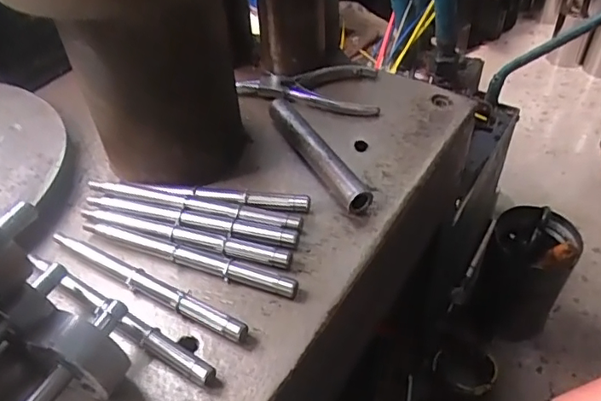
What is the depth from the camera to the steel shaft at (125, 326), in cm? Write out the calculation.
Opposite edges: (31, 259), (214, 382)
Real size across the view: about 13.9 cm
Apparent size = sqrt((214 - 31)^2 + (382 - 259)^2) = 220 px
Focal length: about 530 px
Depth = focal length * real size / apparent size = 530 * 13.9 / 220 = 33.5 cm
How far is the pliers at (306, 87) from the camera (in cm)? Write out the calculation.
Opposite edges: (235, 83), (380, 112)
Real size across the view: about 14.0 cm
Apparent size = sqrt((380 - 235)^2 + (112 - 83)^2) = 148 px
Depth = focal length * real size / apparent size = 530 * 14.0 / 148 = 50.1 cm
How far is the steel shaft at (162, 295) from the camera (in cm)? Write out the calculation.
Opposite edges: (53, 237), (247, 336)
Real size across the view: about 14.4 cm
Apparent size = sqrt((247 - 53)^2 + (336 - 237)^2) = 218 px
Depth = focal length * real size / apparent size = 530 * 14.4 / 218 = 35.0 cm
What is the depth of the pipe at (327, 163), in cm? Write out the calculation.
Opposite edges: (269, 105), (366, 209)
Real size across the view: about 11.7 cm
Apparent size = sqrt((366 - 269)^2 + (209 - 105)^2) = 142 px
Depth = focal length * real size / apparent size = 530 * 11.7 / 142 = 43.7 cm
